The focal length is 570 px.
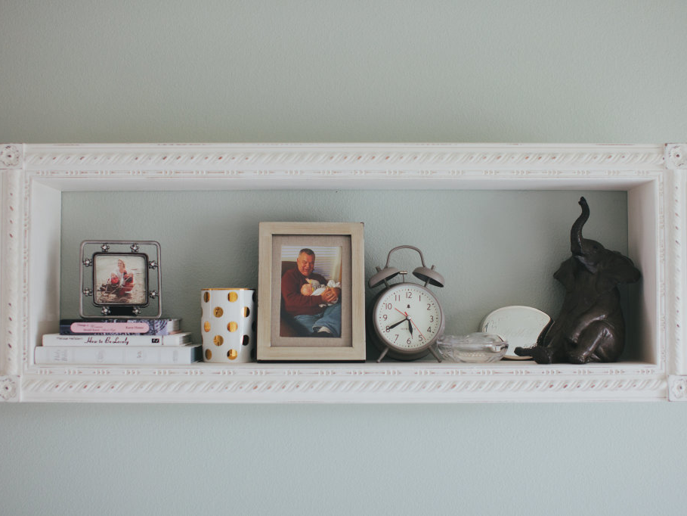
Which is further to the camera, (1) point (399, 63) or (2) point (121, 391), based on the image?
(1) point (399, 63)

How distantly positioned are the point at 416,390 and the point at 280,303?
13.2 inches

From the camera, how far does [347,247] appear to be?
1.23 metres

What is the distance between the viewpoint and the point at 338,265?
123 centimetres

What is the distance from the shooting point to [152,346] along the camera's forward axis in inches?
46.7

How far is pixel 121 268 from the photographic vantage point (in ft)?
4.13

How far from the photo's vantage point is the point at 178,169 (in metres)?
1.20

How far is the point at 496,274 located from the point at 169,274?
766mm

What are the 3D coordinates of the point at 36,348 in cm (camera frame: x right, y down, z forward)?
(-64, 19, 119)

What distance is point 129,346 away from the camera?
1.19 meters

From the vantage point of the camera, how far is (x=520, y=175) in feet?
3.93

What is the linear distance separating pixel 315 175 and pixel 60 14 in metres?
0.77

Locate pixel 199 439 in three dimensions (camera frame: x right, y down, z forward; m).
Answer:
(-0.33, 0.42, 1.33)

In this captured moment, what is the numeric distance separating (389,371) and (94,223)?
0.77 meters

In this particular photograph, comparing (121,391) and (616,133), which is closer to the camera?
(121,391)

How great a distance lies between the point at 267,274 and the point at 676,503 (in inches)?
42.6

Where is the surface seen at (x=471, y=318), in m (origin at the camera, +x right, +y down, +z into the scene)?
(0.30, 0.14, 1.35)

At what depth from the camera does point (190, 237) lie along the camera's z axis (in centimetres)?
135

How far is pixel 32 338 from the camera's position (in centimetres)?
119

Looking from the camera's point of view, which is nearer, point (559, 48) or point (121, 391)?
point (121, 391)

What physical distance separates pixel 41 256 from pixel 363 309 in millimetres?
715
